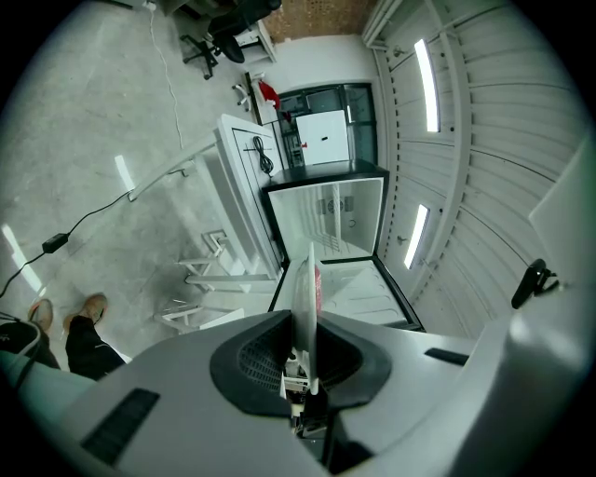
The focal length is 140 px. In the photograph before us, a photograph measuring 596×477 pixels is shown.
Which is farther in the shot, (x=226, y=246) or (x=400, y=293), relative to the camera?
(x=226, y=246)

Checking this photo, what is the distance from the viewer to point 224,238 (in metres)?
1.259

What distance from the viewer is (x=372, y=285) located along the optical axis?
46.4cm

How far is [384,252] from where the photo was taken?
3.963m

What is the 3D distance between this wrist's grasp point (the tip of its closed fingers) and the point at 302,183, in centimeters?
43.1

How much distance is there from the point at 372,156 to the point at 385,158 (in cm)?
31.2

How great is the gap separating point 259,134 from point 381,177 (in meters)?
0.571

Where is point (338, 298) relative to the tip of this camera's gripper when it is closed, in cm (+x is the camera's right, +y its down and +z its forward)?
(13.0, 15.3, 33.6)

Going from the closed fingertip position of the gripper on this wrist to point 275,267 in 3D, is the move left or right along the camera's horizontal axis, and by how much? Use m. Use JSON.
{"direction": "left", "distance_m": 0.113}

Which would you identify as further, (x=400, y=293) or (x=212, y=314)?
(x=212, y=314)

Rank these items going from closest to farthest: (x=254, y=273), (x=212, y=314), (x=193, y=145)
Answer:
1. (x=193, y=145)
2. (x=254, y=273)
3. (x=212, y=314)

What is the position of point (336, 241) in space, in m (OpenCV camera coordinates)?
(0.214, 0.022, 0.758)

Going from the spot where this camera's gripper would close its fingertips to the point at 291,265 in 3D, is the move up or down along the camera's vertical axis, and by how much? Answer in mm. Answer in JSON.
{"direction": "down", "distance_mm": 66}

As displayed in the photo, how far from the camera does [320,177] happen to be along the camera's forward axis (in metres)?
0.450

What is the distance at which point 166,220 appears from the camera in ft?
2.473

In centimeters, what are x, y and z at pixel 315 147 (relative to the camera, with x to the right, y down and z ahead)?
(34.1, -175.5, 245.8)

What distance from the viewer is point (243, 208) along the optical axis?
488 millimetres

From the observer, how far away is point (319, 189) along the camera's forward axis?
2.215 ft

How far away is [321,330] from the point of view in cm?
7.4

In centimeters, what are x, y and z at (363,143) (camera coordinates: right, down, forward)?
(154.0, -221.7, 275.2)

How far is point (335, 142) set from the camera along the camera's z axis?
234.8 cm

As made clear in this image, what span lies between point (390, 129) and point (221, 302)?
4.016 m

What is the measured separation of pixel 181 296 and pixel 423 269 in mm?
3212

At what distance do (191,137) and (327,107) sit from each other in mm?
2948

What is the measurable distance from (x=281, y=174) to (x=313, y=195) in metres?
0.188

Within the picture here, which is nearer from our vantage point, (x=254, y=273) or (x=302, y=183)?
(x=302, y=183)

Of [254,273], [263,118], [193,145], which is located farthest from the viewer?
[263,118]
